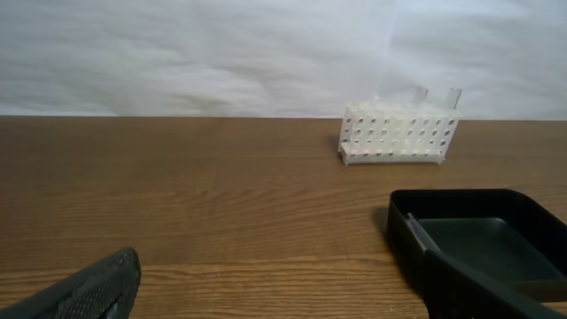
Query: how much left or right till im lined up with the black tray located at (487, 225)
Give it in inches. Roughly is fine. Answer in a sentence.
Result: For the fingers to line up with the black tray located at (487, 225), the hand should shift 10 inches right.
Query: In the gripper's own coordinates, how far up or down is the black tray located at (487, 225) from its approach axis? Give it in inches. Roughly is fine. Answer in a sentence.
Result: In the end effector's frame, the vertical correction needed to align with the black tray located at (487, 225) is 6 inches down.
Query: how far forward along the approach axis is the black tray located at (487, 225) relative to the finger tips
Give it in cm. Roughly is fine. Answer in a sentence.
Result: Along the gripper's pointing direction, the black tray located at (487, 225) lies ahead of the fingertips by 22 centimetres.
